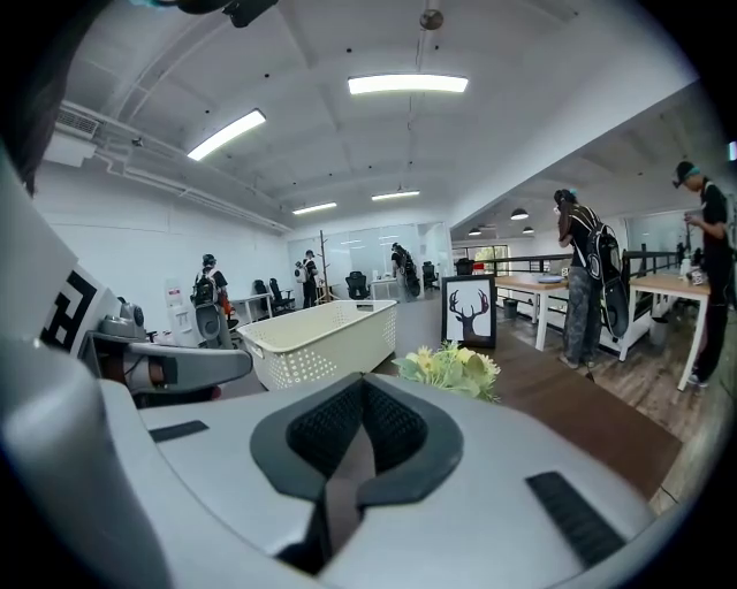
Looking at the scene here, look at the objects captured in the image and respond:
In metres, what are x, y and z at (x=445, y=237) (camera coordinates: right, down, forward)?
(2.441, -1.587, 4.988)

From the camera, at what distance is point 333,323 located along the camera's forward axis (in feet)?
1.982

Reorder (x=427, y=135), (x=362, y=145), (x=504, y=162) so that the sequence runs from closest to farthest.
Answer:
1. (x=504, y=162)
2. (x=427, y=135)
3. (x=362, y=145)

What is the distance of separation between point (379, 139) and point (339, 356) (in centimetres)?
414.2

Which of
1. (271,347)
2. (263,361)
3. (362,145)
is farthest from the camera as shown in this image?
(362,145)

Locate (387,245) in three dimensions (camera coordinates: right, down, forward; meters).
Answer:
(0.651, -1.308, 5.135)

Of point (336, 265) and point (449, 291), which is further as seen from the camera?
point (336, 265)

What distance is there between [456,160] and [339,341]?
16.928ft

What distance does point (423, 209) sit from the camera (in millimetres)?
4984

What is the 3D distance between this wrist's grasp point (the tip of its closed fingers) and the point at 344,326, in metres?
0.206

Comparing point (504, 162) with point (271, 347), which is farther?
point (504, 162)

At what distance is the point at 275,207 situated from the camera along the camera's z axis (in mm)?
4719

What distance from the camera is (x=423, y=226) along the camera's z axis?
5.055m

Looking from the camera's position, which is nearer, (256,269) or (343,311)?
(343,311)

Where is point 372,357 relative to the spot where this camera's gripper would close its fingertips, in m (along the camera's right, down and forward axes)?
(0.022, 0.106, 0.281)

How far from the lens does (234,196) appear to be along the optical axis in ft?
10.774

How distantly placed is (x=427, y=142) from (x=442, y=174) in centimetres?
151.7

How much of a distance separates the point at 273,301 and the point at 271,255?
1464 millimetres

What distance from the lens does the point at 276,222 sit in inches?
189.60

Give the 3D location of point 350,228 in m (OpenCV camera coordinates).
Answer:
(-0.477, -1.900, 5.273)

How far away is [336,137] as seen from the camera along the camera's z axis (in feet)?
9.111

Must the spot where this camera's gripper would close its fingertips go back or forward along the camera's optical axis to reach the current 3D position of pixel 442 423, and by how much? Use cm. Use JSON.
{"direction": "back", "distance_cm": 5.4}

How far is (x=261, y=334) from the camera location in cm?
40.2

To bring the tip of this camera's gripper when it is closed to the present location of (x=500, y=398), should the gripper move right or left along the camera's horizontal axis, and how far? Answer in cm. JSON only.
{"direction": "right", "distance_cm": 24.1}

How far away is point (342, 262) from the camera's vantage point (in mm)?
5267

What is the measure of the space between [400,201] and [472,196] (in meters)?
2.298

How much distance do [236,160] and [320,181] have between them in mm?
2188
